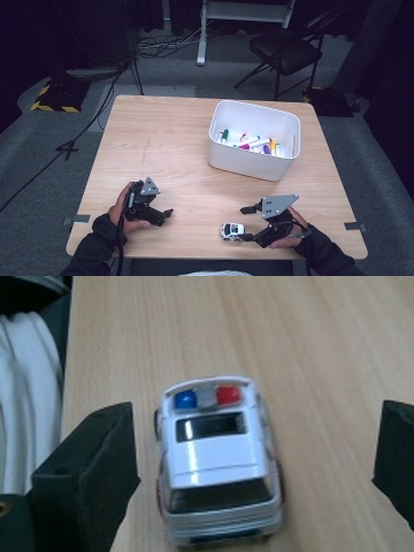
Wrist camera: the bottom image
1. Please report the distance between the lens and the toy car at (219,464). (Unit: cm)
11.2
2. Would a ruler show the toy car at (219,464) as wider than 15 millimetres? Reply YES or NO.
YES
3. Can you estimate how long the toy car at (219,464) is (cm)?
5.2
